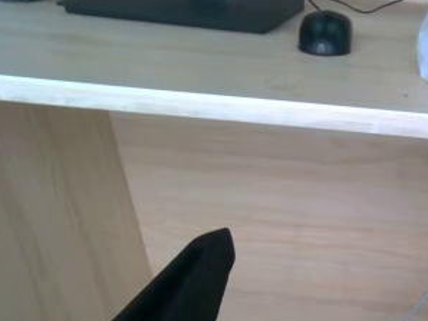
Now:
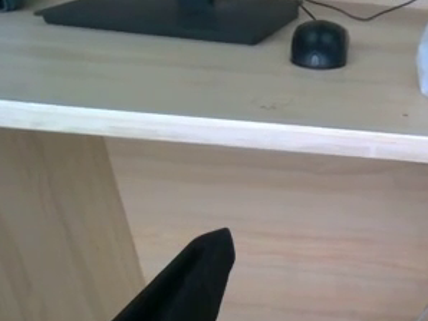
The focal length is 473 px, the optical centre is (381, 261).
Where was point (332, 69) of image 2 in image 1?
[337, 56]
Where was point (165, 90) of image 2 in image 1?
[184, 73]
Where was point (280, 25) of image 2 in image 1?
[288, 16]
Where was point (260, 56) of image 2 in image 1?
[270, 44]
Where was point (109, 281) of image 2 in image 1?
[118, 267]
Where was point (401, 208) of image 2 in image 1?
[400, 197]
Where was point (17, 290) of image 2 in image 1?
[32, 271]
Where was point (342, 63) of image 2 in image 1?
[347, 51]
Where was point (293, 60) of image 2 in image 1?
[301, 48]
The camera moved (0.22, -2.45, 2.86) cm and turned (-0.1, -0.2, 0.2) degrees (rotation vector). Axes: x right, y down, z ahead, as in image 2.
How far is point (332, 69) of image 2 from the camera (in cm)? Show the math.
Match in image 1: (337, 56)
Lens distortion: small
Corrected for the turn = (337, 56) rotated by (0.1, 0.2, -0.2) degrees = (338, 55)
Parallax in y = 55 - 69 = -14 px
Pixels from centre = 55 - 261 = -206 px
Depth = (focal length × move down - pixels from centre × move ahead) / parallax = (473 × (-2.45) - (-206) × 2.86) / (-14) = (-1158.85 - (-589.16)) / (-14) = -569.69 / (-14) = 40.7 cm
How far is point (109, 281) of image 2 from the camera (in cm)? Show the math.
Match in image 1: (118, 267)
Lens distortion: small
Corrected for the turn = (118, 267) rotated by (0.1, 0.2, -0.2) degrees = (120, 267)
Parallax in y = 267 - 281 = -14 px
Pixels from centre = 267 - 261 = 6 px
Depth = (focal length × move down - pixels from centre × move ahead) / parallax = (473 × (-2.45) - 6 × 2.86) / (-14) = (-1158.85 - 17.16) / (-14) = -1176.01 / (-14) = 84.0 cm
